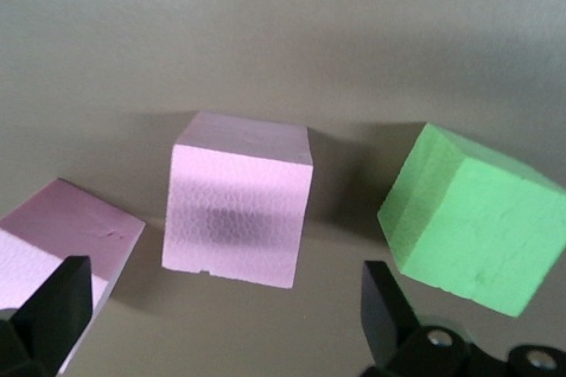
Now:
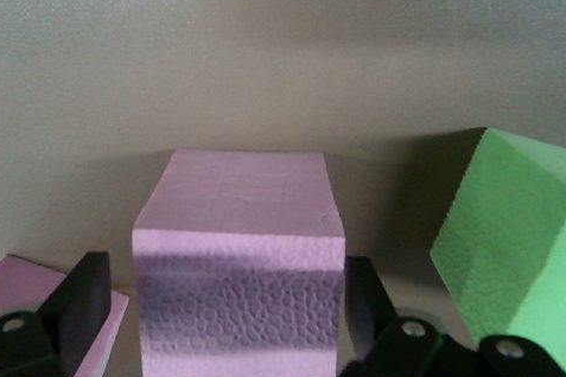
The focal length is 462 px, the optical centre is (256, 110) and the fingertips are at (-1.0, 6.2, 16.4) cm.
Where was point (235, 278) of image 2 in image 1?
[237, 186]
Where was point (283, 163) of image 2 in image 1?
[276, 127]
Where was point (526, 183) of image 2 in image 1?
[440, 154]
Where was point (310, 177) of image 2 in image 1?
[295, 136]
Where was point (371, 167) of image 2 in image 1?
[340, 143]
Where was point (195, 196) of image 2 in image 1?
[214, 135]
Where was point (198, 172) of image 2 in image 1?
[216, 124]
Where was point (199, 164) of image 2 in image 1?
[217, 120]
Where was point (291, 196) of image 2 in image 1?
[280, 143]
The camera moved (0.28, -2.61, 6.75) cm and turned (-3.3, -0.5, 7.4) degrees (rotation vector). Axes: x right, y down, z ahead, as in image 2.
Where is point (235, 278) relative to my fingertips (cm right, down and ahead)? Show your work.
In image 1: (237, 186)
Lens distortion: small
Corrected for the turn = (237, 186) rotated by (3.3, 0.5, -7.4) degrees = (249, 160)
Shift in y = 160 − 278 = -118 px
Pixels from centre = 160 − 110 = 50 px
Depth = (focal length × move down − pixels from centre × move ahead) / shift = (462 × (-2.61) − 50 × 6.75) / (-118) = (-1205.82 − 337.5) / (-118) = -1543.32 / (-118) = 13.1 cm
Right of the camera = (x − centre x) × depth / focal length = (235 − 256) × 13.1 / 462 = -0.6 cm
Down from the camera = (y − centre y) × depth / focal length = (278 − 110) × 13.1 / 462 = 4.8 cm
Offset = (right, down, depth) − fingertips = (-0.6, 4.8, 13.1) − (-1.0, 6.2, 16.4) = (0.4, -1.4, -3.3) cm
Is that point where the fingertips would close? maybe
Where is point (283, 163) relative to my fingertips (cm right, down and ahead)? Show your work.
In image 1: (276, 127)
Lens distortion: small
Corrected for the turn = (276, 127) rotated by (3.3, 0.5, -7.4) degrees = (280, 97)
Shift in y = 97 − 163 = -66 px
Pixels from centre = 97 − 110 = -13 px
Depth = (focal length × move down − pixels from centre × move ahead) / shift = (462 × (-2.61) − (-13) × 6.75) / (-66) = (-1205.82 − (-87.75)) / (-66) = -1118.07 / (-66) = 16.9 cm
Right of the camera = (x − centre x) × depth / focal length = (283 − 256) × 16.9 / 462 = 1.0 cm
Down from the camera = (y − centre y) × depth / focal length = (163 − 110) × 16.9 / 462 = 1.9 cm
Offset = (right, down, depth) − fingertips = (1.0, 1.9, 16.9) − (-1.0, 6.2, 16.4) = (2.0, -4.3, 0.5) cm
Is that point where the fingertips would close? no
